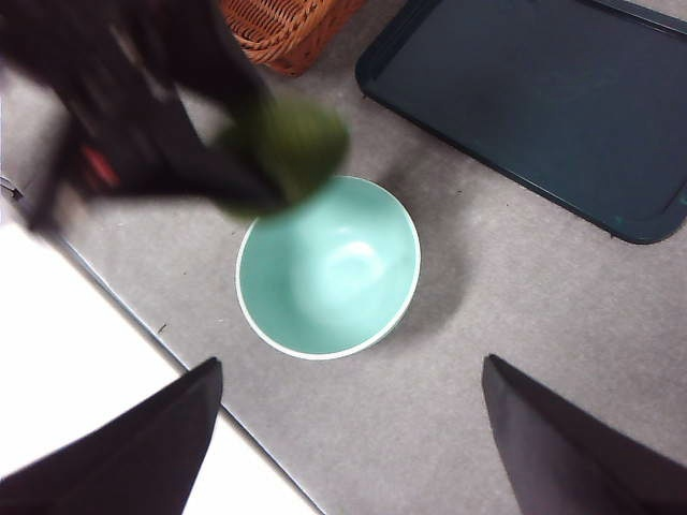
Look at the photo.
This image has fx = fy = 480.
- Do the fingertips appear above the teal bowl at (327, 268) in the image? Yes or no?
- No.
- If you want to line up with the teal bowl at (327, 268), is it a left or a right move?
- left
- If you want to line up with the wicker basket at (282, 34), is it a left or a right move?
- left
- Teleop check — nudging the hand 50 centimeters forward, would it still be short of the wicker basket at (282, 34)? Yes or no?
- No
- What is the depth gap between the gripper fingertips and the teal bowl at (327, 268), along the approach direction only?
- 8.7 inches ahead.
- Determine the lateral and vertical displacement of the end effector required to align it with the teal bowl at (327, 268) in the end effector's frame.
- It's 0.7 inches left and 2.5 inches down.
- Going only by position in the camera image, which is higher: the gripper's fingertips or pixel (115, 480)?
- In the camera image, the gripper's fingertips appear higher than pixel (115, 480).
